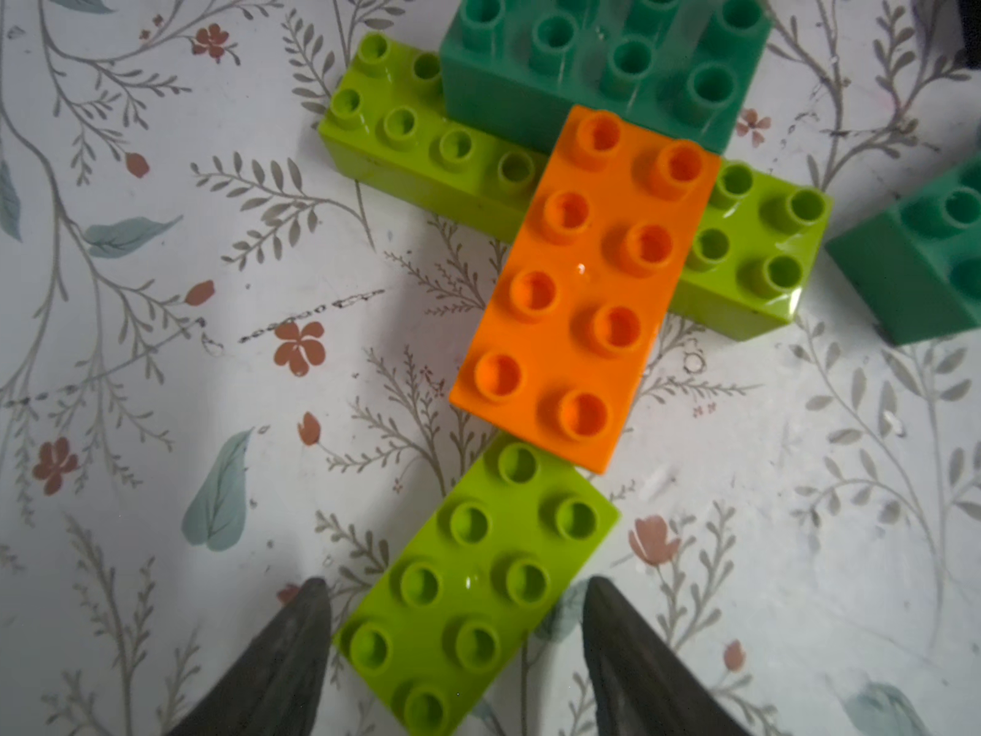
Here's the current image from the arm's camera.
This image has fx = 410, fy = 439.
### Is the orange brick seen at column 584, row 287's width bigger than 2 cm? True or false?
true

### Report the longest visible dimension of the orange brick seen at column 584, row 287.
around 6.4 cm

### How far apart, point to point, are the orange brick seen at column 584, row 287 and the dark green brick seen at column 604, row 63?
It's about 4.8 cm.

